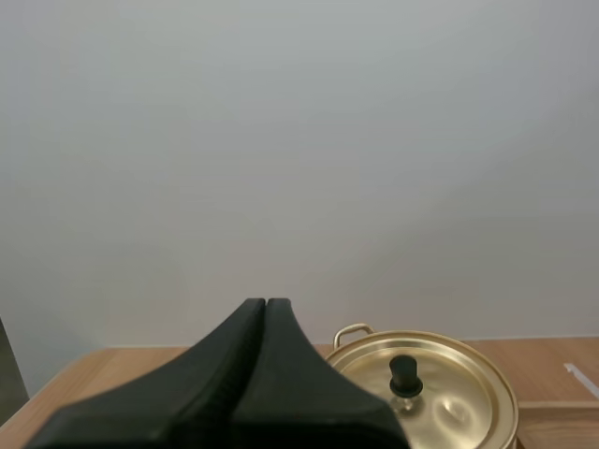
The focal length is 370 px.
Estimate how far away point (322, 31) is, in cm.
41.6
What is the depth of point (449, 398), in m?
0.322
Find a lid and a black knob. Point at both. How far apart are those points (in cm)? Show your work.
Lid: pixel (450, 398), depth ≈ 32.2 cm
Black knob: pixel (406, 383), depth ≈ 30.8 cm
Offset across the image ≈ 4.8 cm
Depth offset = 32.2 - 30.8 = 1.4 cm
Total distance = sqrt(offset across the image^2 + depth offset^2) = sqrt(4.8^2 + 1.4^2) = 5.0 cm
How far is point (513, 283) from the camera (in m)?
0.501
